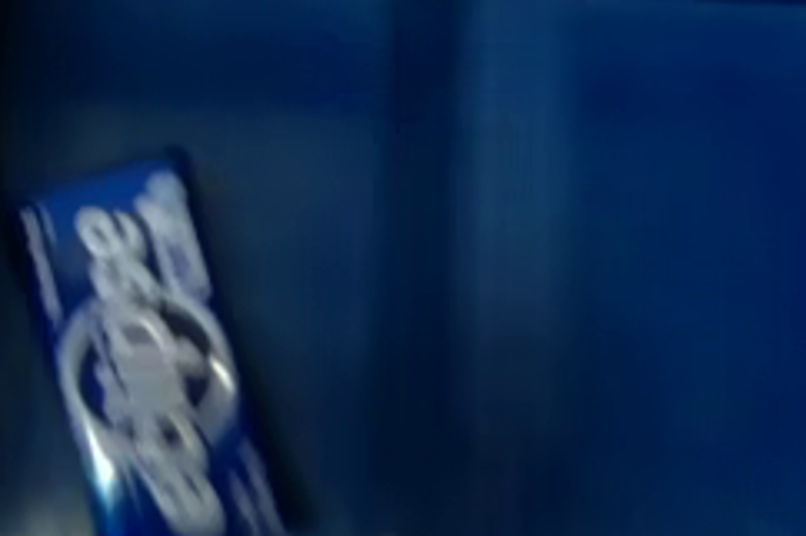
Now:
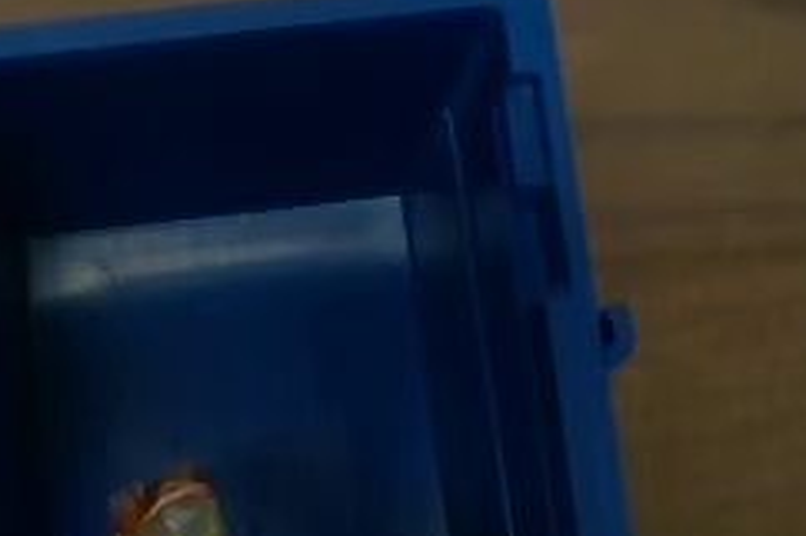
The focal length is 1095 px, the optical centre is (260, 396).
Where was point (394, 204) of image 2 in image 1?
out of view
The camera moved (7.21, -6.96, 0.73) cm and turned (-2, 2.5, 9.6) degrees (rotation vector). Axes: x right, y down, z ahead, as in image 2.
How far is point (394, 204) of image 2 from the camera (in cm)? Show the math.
Same point in image 1: out of view, so can't triangulate
Depth by eye ≈ 23.1 cm
